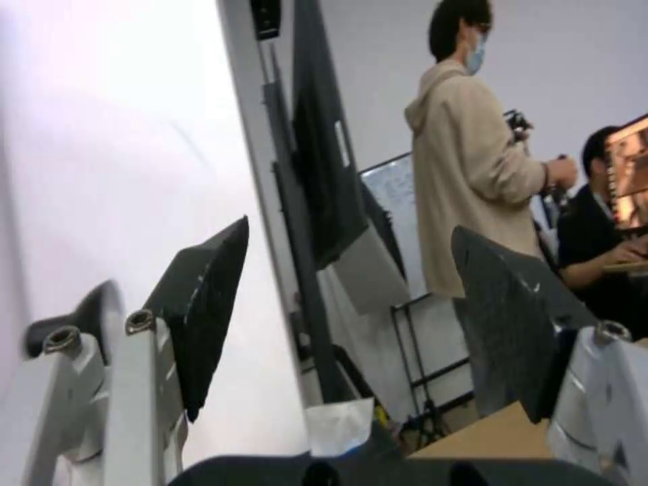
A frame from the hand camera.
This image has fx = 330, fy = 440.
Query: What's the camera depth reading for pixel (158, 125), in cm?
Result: 79cm
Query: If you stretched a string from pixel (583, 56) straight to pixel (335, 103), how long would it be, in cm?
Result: 352cm
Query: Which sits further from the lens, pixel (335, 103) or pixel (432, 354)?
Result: pixel (432, 354)
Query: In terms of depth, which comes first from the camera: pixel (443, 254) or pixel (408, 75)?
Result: pixel (443, 254)
